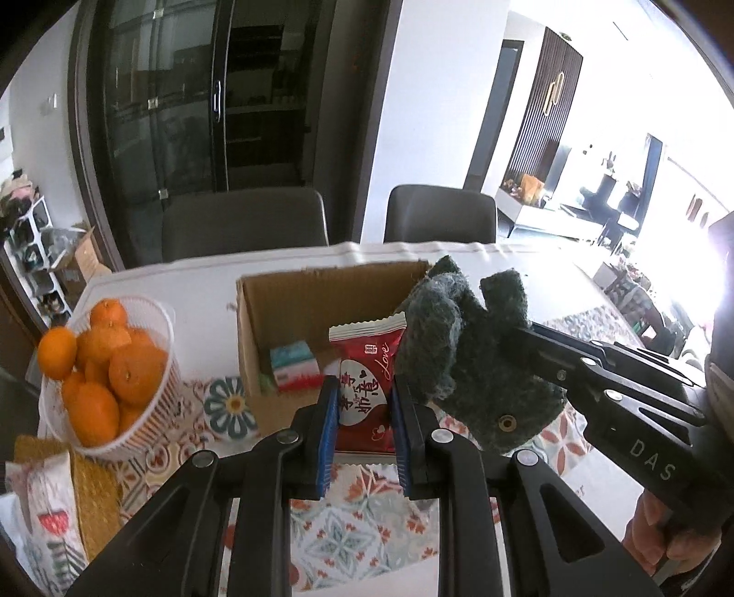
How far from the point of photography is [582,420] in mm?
371

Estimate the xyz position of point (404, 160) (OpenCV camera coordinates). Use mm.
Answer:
(215, -790, 1313)

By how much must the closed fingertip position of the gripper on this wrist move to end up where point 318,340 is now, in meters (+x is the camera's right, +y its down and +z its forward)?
(-0.062, 0.004, 0.256)

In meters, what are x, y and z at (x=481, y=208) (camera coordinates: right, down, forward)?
(0.347, -0.306, 0.742)

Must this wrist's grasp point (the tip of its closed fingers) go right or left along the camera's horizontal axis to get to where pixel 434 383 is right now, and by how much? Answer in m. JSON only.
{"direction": "right", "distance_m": 0.032}

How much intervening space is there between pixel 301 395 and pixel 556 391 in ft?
0.561

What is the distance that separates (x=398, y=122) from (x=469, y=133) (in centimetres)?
43.9

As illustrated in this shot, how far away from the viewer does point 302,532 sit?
0.237 metres

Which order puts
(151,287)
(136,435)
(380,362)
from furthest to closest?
(151,287), (136,435), (380,362)

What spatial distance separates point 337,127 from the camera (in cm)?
128.3

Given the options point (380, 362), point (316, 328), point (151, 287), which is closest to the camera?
point (380, 362)

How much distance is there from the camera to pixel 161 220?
3.958 ft

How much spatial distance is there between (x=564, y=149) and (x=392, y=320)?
11.475 feet

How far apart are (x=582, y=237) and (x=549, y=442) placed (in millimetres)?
3654

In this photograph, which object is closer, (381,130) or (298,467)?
(298,467)

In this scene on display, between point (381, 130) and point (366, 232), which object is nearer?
point (381, 130)

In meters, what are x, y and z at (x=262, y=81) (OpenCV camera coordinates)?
(-1.120, -2.555, 2.191)

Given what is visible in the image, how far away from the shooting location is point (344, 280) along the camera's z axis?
1.064 feet

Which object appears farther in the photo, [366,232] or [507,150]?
[507,150]

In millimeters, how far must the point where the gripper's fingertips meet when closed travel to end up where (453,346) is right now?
45

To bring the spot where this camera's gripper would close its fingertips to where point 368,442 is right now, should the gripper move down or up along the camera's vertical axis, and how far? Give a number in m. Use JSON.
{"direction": "down", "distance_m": 0.019}

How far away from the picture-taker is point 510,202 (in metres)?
2.319

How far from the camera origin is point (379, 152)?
1241 millimetres

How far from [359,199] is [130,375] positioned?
1392mm

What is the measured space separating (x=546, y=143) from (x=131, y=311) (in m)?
3.402

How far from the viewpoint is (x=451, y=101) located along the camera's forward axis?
1096 millimetres

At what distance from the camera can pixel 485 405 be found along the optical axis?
0.440ft
